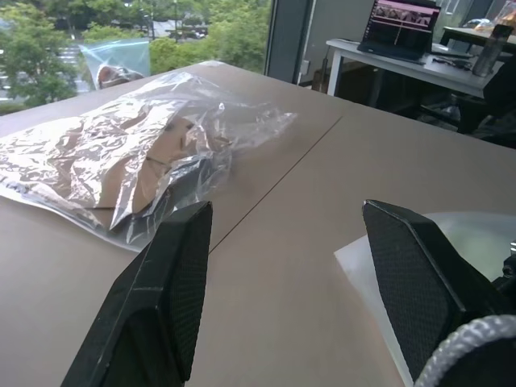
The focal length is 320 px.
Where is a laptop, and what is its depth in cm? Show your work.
Location: (400, 24)
Endpoints: (369, 20), (432, 34)
Size in pixels = sqrt((432 - 369)**2 + (34 - 20)**2) = 65 px
True size ~ 27.9 cm
Depth = focal length * true size / size in pixels = 320 * 27.9 / 65 = 137.4 cm
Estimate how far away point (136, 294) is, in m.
0.06
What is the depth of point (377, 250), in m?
0.09
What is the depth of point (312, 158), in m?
0.45
